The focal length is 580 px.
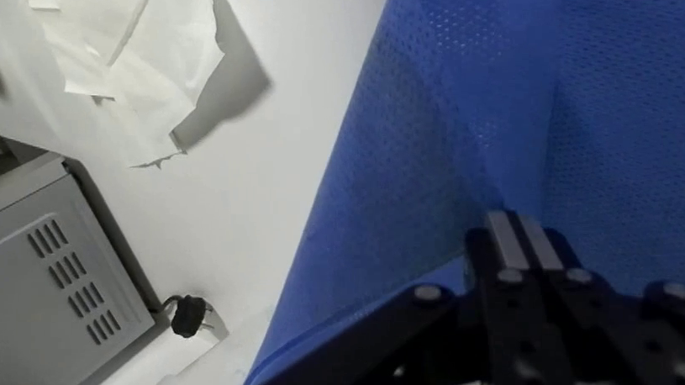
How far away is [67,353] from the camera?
78.4 cm

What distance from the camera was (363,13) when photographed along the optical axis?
32.2cm

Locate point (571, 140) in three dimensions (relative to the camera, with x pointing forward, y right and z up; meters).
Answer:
(0.273, 0.113, 0.025)

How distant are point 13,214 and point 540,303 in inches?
28.59

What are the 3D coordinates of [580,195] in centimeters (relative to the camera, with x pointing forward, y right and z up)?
(28.6, 12.3, -0.2)

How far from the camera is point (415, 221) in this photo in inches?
7.36

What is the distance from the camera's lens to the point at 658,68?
0.751ft

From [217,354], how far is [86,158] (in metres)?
0.324

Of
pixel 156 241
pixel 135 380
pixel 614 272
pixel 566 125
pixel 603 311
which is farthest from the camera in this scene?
pixel 135 380

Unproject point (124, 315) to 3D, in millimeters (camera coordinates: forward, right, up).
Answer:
(835, -298, -170)

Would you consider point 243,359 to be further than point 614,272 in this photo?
Yes

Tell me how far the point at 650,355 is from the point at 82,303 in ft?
2.634

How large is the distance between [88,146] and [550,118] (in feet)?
1.957

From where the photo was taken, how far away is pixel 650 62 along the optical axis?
0.230 meters

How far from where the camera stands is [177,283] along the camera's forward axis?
2.552ft

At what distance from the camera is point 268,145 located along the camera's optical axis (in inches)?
18.13

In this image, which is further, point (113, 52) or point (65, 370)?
point (65, 370)

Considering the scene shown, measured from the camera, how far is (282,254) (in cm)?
54.4

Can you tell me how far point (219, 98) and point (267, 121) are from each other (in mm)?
54

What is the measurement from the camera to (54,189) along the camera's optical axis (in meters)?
0.735

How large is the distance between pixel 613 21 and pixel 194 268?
22.97 inches

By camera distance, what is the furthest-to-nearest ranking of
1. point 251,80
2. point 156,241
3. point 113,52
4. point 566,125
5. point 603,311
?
1. point 156,241
2. point 113,52
3. point 251,80
4. point 566,125
5. point 603,311
